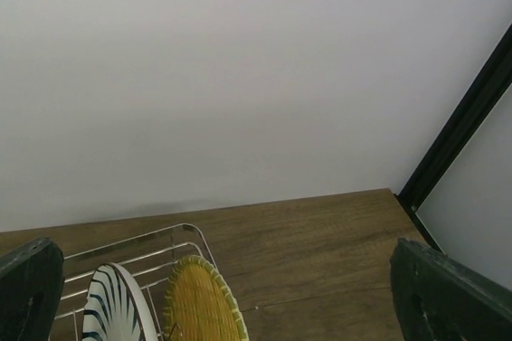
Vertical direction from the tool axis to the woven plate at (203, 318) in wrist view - down
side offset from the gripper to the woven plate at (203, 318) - left 2.1 centimetres
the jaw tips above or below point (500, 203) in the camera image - below
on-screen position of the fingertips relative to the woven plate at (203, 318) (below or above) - above
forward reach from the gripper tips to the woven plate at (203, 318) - 16.3 centimetres
